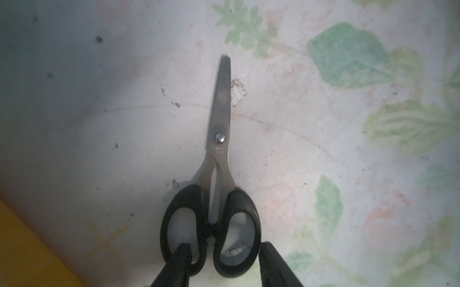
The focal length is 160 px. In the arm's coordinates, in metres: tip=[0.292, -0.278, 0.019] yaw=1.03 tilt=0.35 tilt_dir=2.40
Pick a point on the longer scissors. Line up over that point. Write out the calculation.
Longer scissors: pixel (192, 197)
Where the gripper would land: (224, 242)
Error right in the picture ≈ -0.019 m
Error up in the picture ≈ 0.027 m
Picture right, in the arm's axes = (cos(yaw), sin(yaw)) = (cos(1.03), sin(1.03)) = (0.515, 0.857)
Picture up, in the arm's axes = (-sin(yaw), cos(yaw)) = (-0.857, 0.515)
Move = error right × picture right + error up × picture up = -0.019 × (0.515, 0.857) + 0.027 × (-0.857, 0.515) = (-0.033, -0.002) m
Target = tip + move = (0.292, -0.278) + (-0.033, -0.002) = (0.259, -0.280) m
Length of the move = √((-0.033)² + (-0.002)²) = 0.033 m
Lined up before the move (within 0.02 m)? 0.033 ≥ 0.02, so no
